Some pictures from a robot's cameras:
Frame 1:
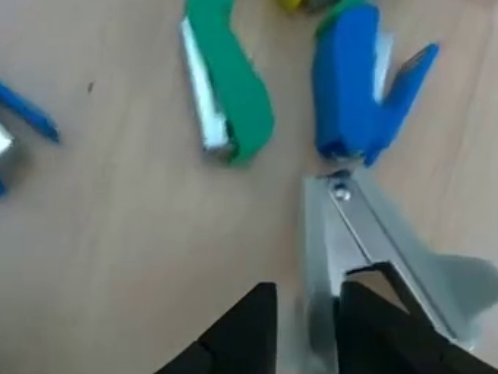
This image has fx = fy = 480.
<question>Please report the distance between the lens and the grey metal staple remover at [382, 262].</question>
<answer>115 millimetres.</answer>
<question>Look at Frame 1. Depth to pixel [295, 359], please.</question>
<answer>115 millimetres.</answer>
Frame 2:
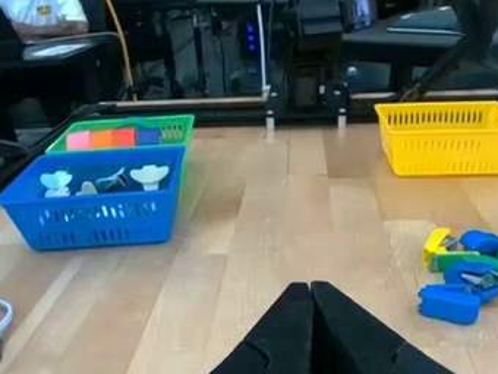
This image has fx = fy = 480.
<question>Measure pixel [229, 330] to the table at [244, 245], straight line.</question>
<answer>111 millimetres.</answer>
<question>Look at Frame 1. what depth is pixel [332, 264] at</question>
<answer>114 millimetres.</answer>
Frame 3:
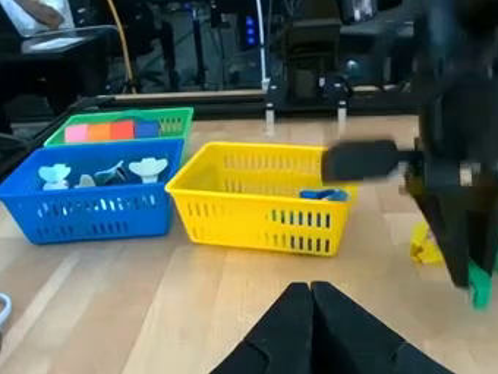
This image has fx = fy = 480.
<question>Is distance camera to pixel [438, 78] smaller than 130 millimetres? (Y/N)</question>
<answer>N.</answer>
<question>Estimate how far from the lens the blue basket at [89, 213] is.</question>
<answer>410 millimetres.</answer>
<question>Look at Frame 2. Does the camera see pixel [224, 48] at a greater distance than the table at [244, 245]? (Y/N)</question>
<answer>Y.</answer>
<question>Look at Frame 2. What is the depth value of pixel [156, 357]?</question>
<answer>298 millimetres.</answer>
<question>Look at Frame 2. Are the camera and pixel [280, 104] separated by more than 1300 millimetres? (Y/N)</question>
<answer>N.</answer>
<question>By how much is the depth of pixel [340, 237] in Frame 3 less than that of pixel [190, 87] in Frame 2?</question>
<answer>2771 millimetres.</answer>
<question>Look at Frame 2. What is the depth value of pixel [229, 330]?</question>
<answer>317 millimetres.</answer>
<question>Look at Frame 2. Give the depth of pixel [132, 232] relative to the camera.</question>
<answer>421 millimetres.</answer>
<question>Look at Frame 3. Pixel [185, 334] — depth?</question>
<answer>309 millimetres.</answer>
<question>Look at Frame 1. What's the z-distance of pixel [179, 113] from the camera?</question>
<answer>122 millimetres.</answer>
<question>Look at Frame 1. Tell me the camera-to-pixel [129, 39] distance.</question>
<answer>123 millimetres.</answer>
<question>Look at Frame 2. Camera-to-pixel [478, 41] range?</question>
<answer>425 millimetres.</answer>
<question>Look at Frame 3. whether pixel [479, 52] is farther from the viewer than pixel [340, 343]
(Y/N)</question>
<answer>Y.</answer>
